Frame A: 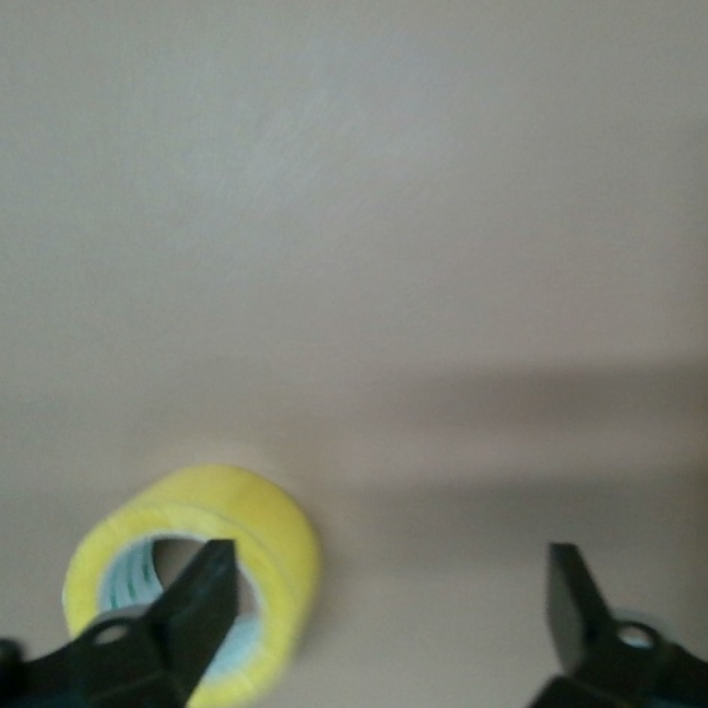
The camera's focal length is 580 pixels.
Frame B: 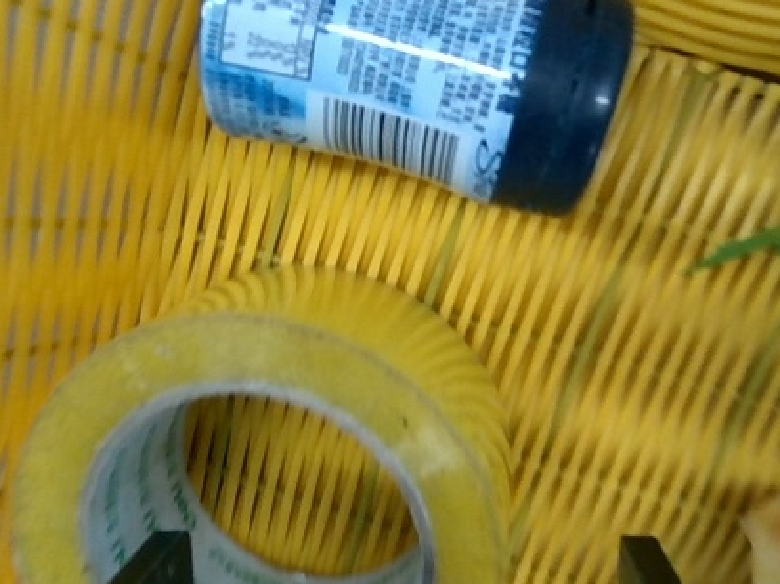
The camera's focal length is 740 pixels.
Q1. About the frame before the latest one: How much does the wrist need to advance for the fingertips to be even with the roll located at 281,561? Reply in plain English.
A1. I'd say 9.5 centimetres.

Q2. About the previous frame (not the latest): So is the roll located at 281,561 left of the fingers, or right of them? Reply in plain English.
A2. For the roll located at 281,561, it's left.

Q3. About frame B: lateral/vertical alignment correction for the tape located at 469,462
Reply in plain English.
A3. Correction is 1.2 centimetres right and 2.4 centimetres up.

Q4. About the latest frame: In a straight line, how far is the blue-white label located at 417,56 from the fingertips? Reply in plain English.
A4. Around 10.6 centimetres to the blue-white label located at 417,56.

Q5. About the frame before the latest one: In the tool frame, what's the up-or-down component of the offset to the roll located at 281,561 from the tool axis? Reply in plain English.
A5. Shift 4.8 centimetres down to line up.

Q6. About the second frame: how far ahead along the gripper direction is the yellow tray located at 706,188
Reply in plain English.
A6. Estimated 3.0 centimetres.

